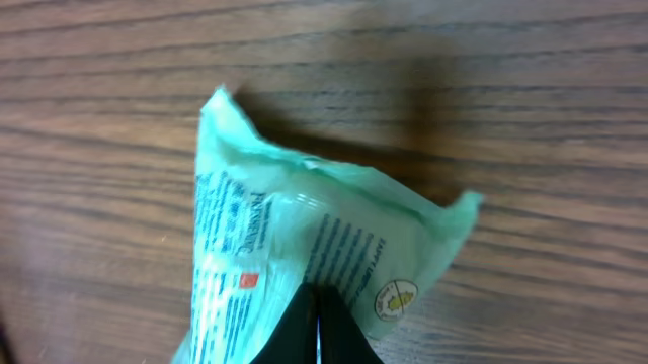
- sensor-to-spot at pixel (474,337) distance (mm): 116
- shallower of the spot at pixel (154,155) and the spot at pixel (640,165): spot at pixel (640,165)
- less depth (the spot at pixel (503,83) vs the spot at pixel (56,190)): spot at pixel (503,83)
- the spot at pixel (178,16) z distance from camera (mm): 102
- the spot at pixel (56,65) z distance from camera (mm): 115
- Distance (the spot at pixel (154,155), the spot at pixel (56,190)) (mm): 51
